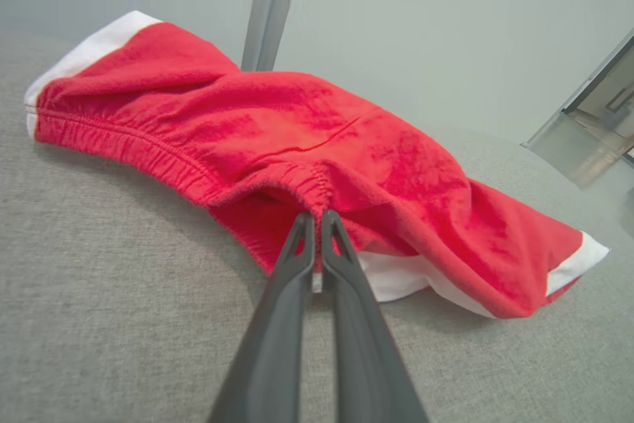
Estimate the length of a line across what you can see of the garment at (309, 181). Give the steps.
Physical size ≈ 29.4 cm
Opposite edges: (74, 48), (537, 310)
Size in pixels = sqrt((537 - 74)^2 + (310 - 48)^2) = 532 px
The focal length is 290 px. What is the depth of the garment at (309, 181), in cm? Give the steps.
Depth = focal length * physical size / size in pixels = 290 * 29.4 / 532 = 16.0 cm
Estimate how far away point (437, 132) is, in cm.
39.5
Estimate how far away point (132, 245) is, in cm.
13.2
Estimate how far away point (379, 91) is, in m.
0.732
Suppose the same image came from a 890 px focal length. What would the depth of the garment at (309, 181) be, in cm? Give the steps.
Depth = focal length * physical size / size in pixels = 890 * 29.4 / 532 = 49.2 cm
